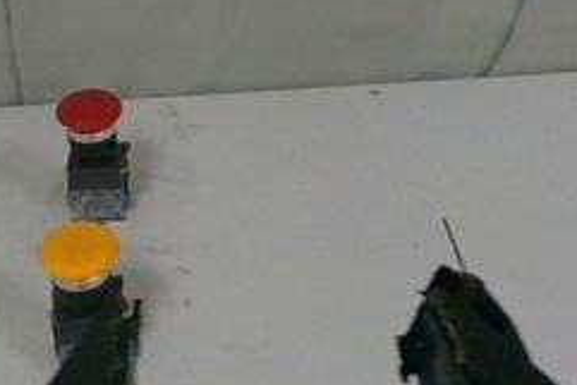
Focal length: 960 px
### Can the hand, opened 4.6 centimetres, get around the yellow cap? (yes/no)
yes

### What's the range from the camera to the red button, in centimeters?
about 54.9 centimetres

### Quick check: how far is the red button at (x=92, y=111) from the yellow cap at (x=80, y=252), in centimeters?
about 12.0 centimetres

